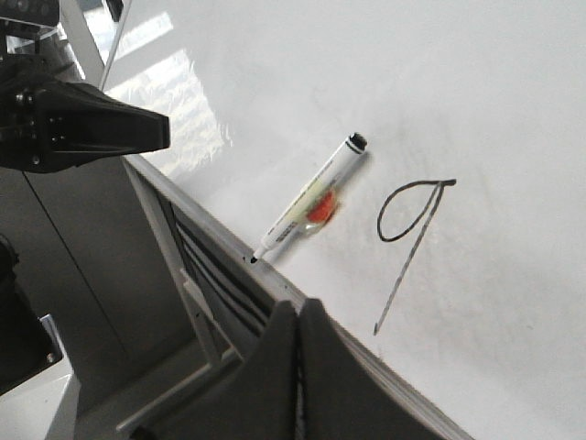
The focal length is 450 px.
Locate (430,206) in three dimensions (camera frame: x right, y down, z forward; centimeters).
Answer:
(8.6, -0.2, 28.8)

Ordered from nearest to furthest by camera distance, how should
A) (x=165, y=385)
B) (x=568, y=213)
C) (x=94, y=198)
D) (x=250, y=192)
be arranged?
(x=568, y=213) < (x=250, y=192) < (x=94, y=198) < (x=165, y=385)

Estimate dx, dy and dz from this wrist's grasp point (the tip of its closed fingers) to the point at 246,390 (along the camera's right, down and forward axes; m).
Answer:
(-0.009, -0.003, -0.045)

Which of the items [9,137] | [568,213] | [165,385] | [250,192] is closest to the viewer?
[568,213]

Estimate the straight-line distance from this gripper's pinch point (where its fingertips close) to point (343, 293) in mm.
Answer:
213

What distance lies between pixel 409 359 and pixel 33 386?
0.400 metres

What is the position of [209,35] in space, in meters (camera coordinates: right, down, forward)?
(-0.105, -0.211, 0.543)

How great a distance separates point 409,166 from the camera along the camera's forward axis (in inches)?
11.98

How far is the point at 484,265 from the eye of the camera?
0.839ft

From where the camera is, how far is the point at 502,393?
0.774 ft

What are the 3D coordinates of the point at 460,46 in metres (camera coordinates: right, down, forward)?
(0.105, -0.105, 0.291)

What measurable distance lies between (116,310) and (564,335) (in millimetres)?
1178

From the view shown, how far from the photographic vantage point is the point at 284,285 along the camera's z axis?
1.216ft

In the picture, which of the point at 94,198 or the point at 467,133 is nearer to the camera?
the point at 467,133

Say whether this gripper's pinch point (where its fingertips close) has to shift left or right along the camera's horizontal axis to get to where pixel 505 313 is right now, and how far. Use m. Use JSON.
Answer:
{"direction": "right", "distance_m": 0.112}

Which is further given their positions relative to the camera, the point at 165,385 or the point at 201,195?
the point at 165,385

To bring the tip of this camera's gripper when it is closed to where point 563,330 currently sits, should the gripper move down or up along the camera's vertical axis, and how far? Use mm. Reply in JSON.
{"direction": "down", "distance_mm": 27}

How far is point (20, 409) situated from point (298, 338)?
0.475 metres

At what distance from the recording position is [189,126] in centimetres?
54.8

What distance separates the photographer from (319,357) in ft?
0.272

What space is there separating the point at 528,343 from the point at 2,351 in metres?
0.465

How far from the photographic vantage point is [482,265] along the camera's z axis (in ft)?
0.841

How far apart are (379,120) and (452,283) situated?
0.427 feet

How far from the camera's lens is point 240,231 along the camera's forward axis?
0.431 metres

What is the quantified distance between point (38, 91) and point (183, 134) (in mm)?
303

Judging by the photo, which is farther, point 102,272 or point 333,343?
point 102,272

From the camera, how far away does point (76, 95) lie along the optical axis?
0.859ft
